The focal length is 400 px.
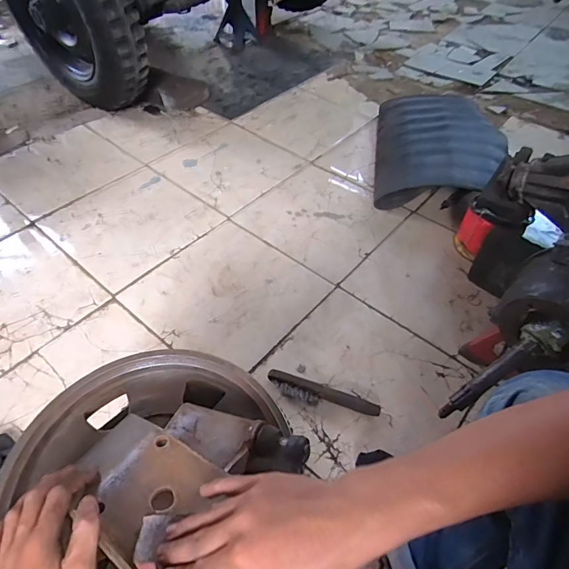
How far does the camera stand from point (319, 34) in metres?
2.073

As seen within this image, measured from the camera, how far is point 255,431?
0.437 metres

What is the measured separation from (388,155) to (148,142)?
2.812 feet

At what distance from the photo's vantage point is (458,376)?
90.5 centimetres

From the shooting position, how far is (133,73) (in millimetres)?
1364

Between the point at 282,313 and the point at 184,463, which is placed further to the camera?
the point at 282,313

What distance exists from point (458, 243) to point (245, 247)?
2.011 feet

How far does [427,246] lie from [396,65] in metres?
1.155

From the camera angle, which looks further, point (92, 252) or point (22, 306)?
point (92, 252)

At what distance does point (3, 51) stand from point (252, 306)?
6.582 feet

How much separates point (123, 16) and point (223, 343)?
1062 millimetres

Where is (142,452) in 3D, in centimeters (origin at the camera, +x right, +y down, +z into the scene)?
(-14.5, 17.2, 40.9)

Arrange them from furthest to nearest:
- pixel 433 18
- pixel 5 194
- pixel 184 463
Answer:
pixel 433 18, pixel 5 194, pixel 184 463

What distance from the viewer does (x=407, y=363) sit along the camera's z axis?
91.9 centimetres

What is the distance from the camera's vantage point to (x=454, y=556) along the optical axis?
48.0 cm

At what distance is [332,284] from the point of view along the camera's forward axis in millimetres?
1067

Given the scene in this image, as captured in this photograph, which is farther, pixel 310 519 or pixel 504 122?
pixel 504 122

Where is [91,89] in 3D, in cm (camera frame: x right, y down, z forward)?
(-71.1, -71.8, 147.2)

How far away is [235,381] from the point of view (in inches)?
19.82

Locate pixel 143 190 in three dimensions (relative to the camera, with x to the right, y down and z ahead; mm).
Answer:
(-454, -303, 1285)

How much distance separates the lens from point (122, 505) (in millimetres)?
367

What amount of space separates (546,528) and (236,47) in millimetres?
2167

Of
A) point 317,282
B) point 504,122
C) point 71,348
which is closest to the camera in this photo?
point 71,348
